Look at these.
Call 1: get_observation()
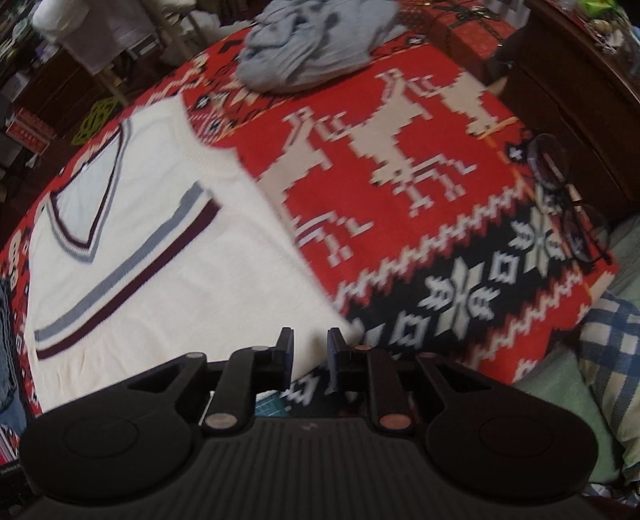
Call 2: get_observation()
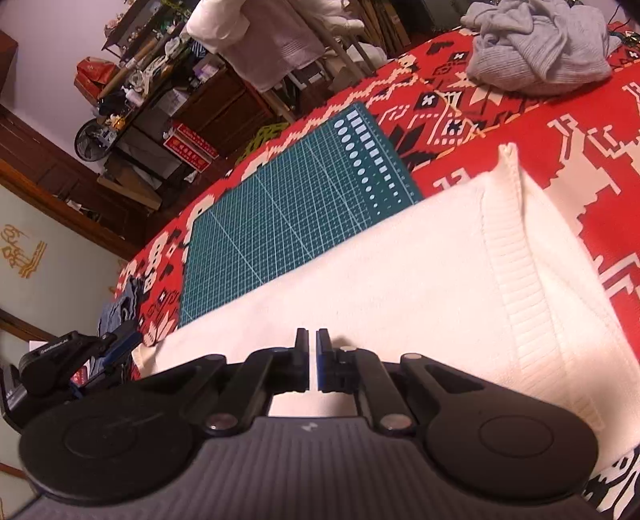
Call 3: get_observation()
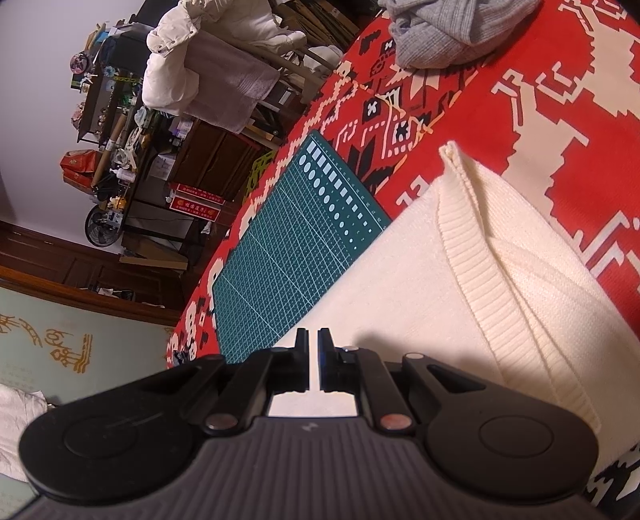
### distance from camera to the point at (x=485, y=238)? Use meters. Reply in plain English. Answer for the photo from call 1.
Maybe 0.22 metres.

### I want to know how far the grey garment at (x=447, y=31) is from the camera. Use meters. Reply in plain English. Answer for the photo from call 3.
It's 0.15 metres away.

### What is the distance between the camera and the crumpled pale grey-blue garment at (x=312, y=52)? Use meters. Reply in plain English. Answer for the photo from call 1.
Somewhere near 0.25 metres.

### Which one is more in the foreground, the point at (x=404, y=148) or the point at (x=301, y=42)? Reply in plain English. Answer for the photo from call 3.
The point at (x=404, y=148), by the look of it.

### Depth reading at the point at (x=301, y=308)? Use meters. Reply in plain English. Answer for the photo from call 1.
Estimated at 0.23 metres.

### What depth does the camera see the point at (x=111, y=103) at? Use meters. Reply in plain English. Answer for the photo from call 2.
Maybe 1.69 metres.

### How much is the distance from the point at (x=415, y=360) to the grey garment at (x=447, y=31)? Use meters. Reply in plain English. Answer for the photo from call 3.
Roughly 0.22 metres in a straight line.

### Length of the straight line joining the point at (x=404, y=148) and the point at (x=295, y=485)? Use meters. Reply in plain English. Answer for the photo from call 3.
0.24 metres or so.

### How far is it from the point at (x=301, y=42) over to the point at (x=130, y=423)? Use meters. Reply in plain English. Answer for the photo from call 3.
It comes to 1.10 metres.

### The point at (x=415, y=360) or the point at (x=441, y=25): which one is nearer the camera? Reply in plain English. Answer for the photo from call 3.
The point at (x=415, y=360), by the look of it.

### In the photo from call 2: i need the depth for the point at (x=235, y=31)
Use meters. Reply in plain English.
That's 0.71 metres.

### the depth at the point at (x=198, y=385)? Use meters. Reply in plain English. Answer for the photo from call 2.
Close to 0.07 metres.

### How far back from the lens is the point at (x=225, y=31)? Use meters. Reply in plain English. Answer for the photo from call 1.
About 1.03 metres.

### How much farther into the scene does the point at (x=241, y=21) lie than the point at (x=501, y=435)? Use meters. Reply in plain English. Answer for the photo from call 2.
Depth difference is 0.64 metres.

